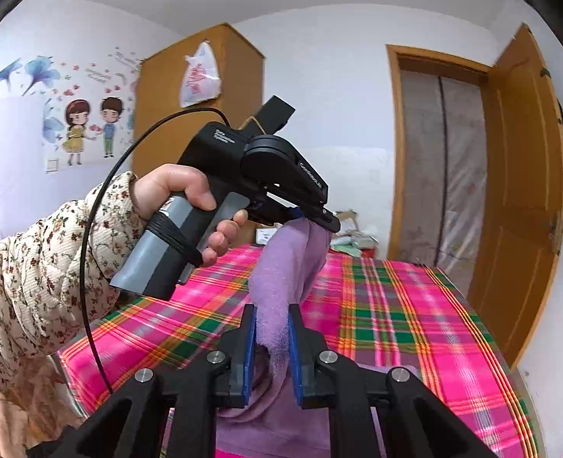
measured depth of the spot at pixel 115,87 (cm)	119.6
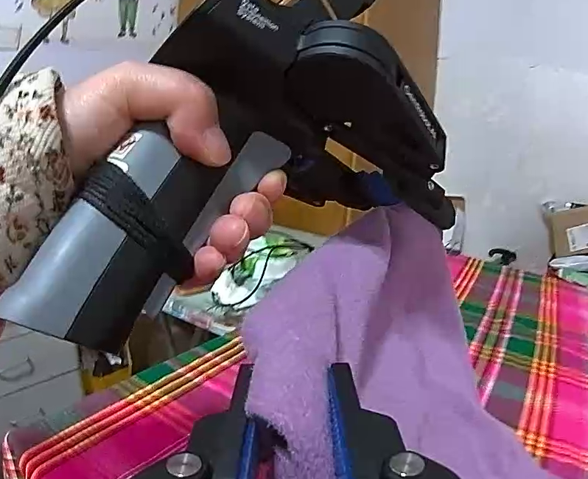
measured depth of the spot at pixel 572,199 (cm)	133.7
